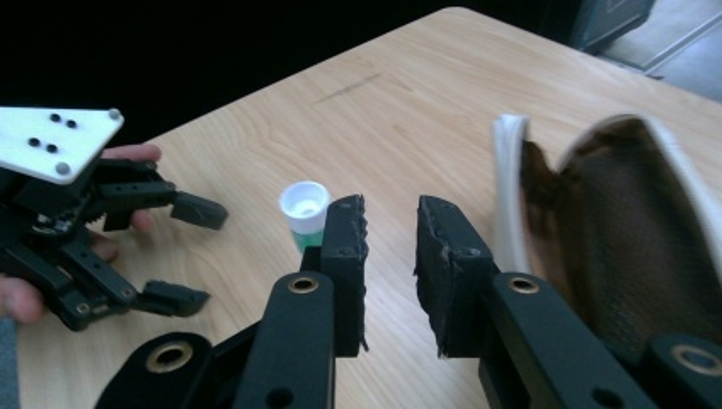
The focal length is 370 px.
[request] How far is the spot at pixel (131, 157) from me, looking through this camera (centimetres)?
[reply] about 27.5 centimetres
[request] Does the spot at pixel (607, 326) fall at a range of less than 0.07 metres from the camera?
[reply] no
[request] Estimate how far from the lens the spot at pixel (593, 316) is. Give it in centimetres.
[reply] about 18.7 centimetres
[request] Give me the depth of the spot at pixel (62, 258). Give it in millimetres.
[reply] about 210 millimetres
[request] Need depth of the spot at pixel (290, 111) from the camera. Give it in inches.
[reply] about 15.9 inches
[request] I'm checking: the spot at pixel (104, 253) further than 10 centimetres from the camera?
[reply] yes
